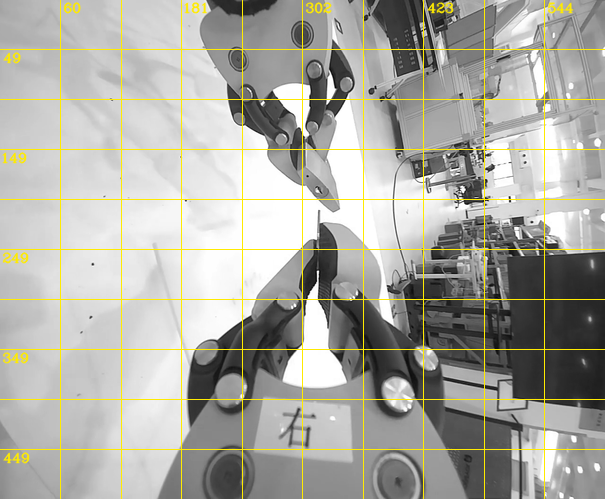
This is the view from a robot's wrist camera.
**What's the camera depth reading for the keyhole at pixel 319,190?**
178 mm

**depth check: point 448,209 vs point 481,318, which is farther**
point 448,209

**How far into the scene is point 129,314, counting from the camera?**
182 mm

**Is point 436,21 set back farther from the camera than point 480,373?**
no

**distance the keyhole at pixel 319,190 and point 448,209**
6943 mm

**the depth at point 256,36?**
123 mm

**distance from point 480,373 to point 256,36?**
3659 mm

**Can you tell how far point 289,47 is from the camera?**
127 mm

